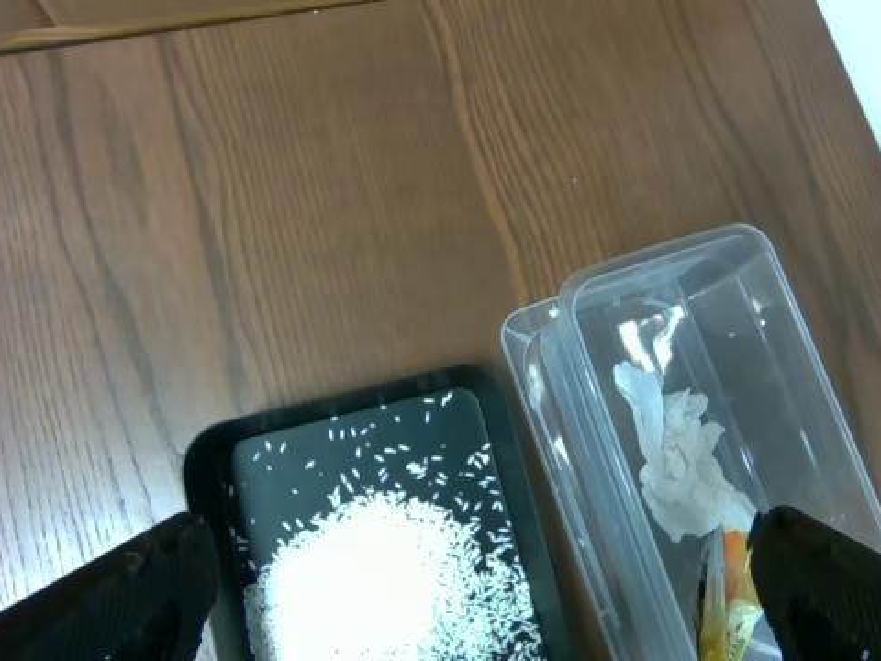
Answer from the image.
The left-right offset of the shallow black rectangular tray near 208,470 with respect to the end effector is 6.4 inches left.
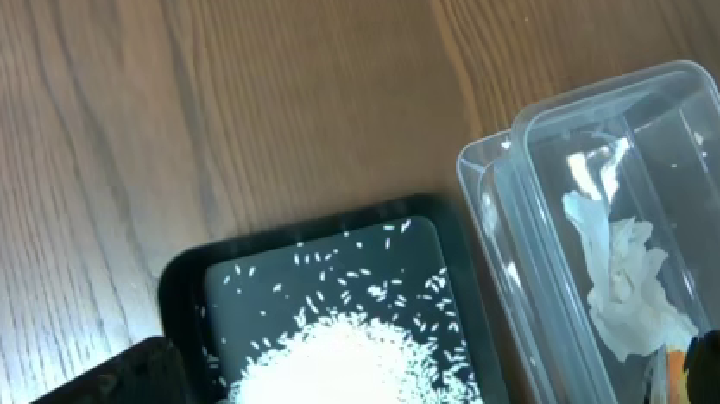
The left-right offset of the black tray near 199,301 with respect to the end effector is 5.9 inches left.
